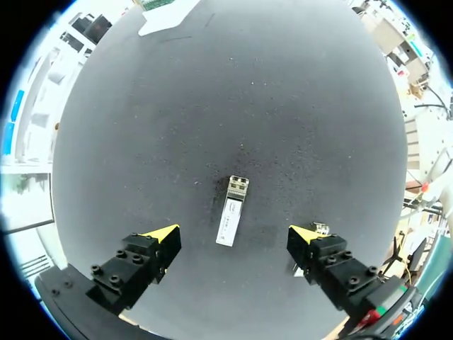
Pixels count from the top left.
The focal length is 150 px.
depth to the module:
11 centimeters
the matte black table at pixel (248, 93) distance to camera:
12 centimeters
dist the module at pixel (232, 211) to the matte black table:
10 centimeters
